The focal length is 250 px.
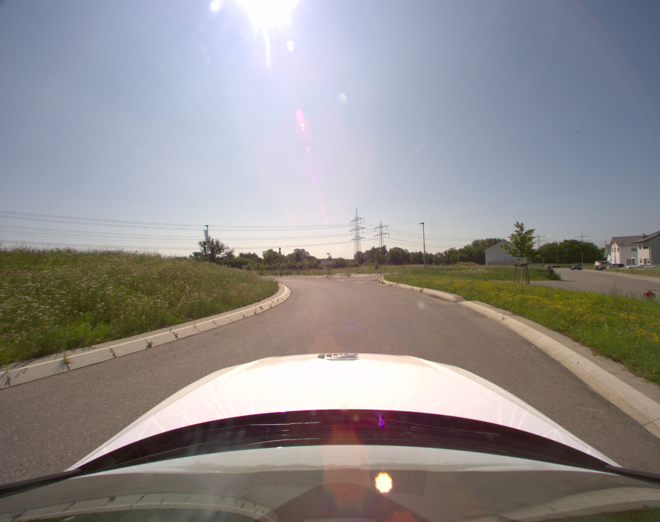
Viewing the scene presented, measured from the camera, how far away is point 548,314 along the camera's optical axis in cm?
534

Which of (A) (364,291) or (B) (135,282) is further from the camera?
(A) (364,291)

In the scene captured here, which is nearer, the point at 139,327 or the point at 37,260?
the point at 139,327

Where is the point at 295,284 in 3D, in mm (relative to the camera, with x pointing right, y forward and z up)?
(-2804, 17559, -1730)

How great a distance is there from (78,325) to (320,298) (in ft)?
23.6

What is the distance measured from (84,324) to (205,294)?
2924 mm

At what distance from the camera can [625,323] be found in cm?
451

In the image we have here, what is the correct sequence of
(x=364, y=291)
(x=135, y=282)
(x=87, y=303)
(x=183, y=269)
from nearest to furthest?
(x=87, y=303) → (x=135, y=282) → (x=183, y=269) → (x=364, y=291)

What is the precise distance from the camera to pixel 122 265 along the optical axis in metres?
9.29

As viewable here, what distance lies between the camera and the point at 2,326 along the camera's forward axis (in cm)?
410

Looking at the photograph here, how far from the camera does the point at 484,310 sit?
7.07 m

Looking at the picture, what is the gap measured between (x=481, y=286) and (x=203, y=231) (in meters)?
31.8

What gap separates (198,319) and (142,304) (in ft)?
4.20

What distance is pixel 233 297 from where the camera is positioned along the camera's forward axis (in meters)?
8.54

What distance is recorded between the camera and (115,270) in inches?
326

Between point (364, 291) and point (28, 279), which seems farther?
point (364, 291)

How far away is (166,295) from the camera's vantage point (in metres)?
7.01

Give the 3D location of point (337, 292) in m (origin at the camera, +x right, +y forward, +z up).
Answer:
(0.14, 12.31, -1.64)

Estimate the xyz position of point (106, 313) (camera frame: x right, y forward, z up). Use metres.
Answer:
(-5.06, 5.47, -1.17)

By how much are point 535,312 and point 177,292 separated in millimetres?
9453

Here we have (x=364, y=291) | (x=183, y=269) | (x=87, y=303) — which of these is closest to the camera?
(x=87, y=303)

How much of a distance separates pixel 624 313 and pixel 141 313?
1009cm

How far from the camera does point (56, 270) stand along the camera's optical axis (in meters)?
7.40
